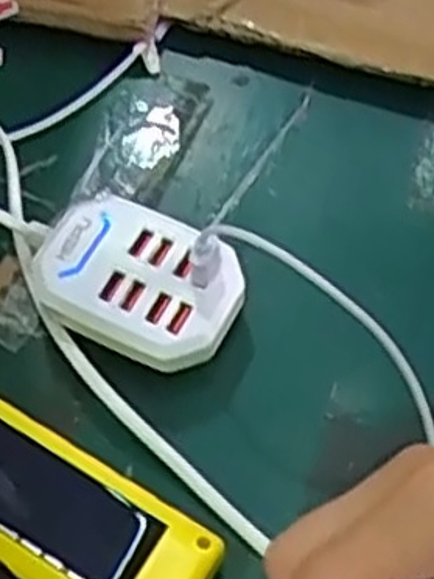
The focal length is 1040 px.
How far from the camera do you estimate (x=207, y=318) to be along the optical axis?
1.221 feet

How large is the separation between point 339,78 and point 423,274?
100mm

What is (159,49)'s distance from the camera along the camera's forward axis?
46.3 cm

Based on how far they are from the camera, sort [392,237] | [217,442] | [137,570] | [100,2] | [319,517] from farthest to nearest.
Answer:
[100,2]
[392,237]
[217,442]
[137,570]
[319,517]

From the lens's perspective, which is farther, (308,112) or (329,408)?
(308,112)

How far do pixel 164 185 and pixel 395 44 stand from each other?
0.120 meters

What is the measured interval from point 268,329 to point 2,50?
0.599 feet

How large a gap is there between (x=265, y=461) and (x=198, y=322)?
54 millimetres

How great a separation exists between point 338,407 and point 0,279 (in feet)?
0.459

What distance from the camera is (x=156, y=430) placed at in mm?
372

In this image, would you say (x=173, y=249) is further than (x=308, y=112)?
No

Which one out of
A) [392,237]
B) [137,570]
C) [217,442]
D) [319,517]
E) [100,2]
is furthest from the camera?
[100,2]

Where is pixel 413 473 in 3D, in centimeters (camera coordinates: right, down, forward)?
(5.3, 5.0, 28.5)

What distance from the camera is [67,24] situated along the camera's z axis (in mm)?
455

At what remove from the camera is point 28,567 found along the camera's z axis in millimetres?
329

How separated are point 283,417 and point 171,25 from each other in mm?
188

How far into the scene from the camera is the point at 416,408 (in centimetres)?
36.5

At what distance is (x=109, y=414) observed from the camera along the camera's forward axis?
0.374m

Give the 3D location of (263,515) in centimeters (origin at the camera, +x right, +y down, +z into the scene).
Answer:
(1.6, 7.6, 36.2)

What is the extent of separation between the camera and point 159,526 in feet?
1.102

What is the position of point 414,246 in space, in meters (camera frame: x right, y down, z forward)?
(0.079, -0.017, 0.417)

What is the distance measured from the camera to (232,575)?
35.4cm

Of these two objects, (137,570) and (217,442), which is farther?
(217,442)
